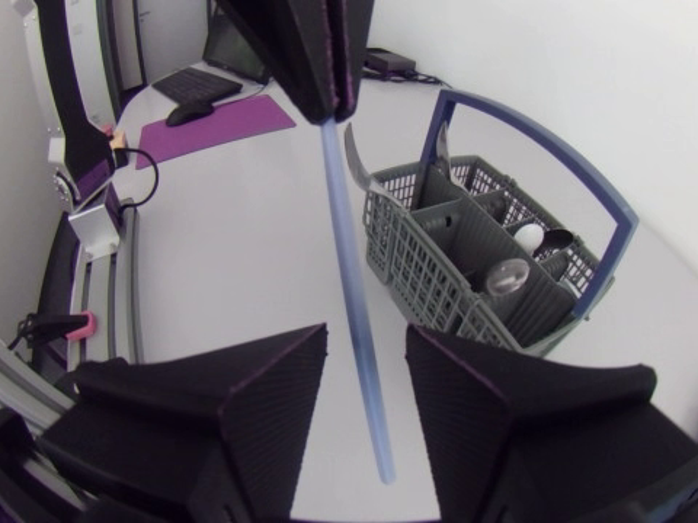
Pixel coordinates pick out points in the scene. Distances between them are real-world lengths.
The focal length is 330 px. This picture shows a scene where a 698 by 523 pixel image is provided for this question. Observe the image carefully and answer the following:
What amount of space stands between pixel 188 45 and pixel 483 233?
4468 mm

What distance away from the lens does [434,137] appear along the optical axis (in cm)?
30.4

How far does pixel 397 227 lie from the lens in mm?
294

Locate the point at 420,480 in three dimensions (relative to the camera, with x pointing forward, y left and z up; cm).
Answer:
(23.0, -5.7, -18.6)

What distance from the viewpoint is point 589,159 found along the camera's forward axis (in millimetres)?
589

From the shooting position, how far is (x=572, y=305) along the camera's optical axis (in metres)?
0.209

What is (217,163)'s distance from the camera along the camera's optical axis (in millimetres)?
545

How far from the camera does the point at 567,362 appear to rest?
0.988 feet

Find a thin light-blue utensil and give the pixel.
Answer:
(355,321)

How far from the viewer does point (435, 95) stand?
85.5 centimetres

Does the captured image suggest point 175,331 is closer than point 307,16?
No

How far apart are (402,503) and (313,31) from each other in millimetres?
300

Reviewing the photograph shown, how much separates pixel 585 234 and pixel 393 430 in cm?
45.1

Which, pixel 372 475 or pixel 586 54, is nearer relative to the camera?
pixel 372 475

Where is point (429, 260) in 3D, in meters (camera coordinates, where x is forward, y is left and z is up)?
(0.261, -0.065, 0.000)

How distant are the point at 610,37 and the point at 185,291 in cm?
89.3

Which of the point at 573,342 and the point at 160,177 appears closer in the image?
the point at 573,342

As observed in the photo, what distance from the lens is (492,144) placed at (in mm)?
649
